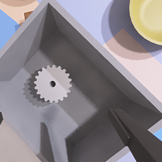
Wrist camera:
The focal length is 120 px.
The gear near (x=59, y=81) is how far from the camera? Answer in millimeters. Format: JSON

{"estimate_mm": 158}

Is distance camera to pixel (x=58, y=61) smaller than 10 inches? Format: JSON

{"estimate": true}

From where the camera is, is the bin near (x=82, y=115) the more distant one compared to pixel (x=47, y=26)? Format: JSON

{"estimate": true}

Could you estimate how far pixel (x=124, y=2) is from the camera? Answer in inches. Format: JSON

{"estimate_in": 7.2}

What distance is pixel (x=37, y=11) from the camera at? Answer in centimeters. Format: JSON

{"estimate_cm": 11.0}

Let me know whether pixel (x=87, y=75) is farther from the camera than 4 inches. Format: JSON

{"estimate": true}

